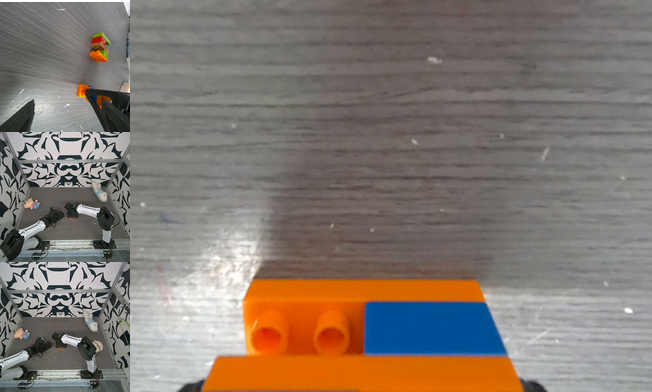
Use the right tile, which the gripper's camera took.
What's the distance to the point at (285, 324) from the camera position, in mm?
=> 111 millimeters.
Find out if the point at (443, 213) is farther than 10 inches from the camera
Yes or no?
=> No.
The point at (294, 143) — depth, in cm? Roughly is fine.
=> 11 centimeters.
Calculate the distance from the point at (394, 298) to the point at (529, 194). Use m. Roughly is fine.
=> 0.04 meters.
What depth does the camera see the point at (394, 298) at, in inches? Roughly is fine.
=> 4 inches.
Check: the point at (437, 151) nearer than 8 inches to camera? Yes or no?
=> Yes.
